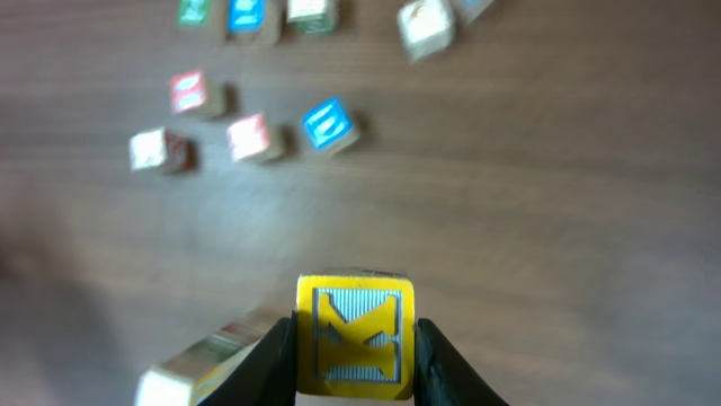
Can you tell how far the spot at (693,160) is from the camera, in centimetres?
25.0 cm

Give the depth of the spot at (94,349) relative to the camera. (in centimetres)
35.3 cm

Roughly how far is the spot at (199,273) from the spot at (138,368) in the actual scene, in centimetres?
11.3 cm

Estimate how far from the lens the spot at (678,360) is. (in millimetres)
248 mm

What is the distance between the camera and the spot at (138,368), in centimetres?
34.2 cm

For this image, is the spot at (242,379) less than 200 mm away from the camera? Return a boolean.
true

